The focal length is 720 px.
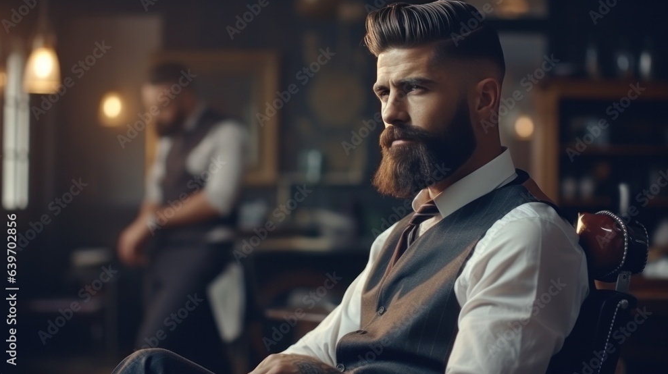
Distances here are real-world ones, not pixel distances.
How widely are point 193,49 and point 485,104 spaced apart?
4971 mm

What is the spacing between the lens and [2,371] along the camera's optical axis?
4.30 meters

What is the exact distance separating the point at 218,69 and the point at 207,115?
7.76 feet

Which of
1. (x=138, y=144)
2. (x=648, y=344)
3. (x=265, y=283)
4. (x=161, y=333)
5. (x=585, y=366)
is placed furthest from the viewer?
(x=138, y=144)

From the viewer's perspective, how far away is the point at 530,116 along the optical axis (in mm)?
6061

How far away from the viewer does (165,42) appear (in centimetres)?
613

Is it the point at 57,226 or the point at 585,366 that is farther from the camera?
the point at 57,226

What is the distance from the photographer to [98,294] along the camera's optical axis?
5.58m

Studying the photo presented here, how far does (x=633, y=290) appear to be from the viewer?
8.11ft

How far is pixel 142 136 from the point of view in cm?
604

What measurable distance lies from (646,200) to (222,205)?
3131mm

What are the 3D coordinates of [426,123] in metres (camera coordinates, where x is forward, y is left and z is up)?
(1.44, -0.19, 0.13)

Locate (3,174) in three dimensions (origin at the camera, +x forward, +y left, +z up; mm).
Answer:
(5407, 2479, 94)

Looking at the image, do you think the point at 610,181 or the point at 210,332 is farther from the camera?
the point at 610,181

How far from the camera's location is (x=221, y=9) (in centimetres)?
615

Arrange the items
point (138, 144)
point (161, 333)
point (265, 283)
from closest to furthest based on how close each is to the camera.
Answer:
point (161, 333) < point (265, 283) < point (138, 144)

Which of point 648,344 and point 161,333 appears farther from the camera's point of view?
point 161,333

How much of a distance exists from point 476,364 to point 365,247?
4.09 meters

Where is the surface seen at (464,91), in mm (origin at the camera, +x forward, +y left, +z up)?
(1455, -263, 193)

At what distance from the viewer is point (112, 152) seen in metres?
6.06

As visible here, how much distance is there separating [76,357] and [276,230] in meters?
1.74

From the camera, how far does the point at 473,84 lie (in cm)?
147

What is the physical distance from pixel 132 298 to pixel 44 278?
28.2 inches
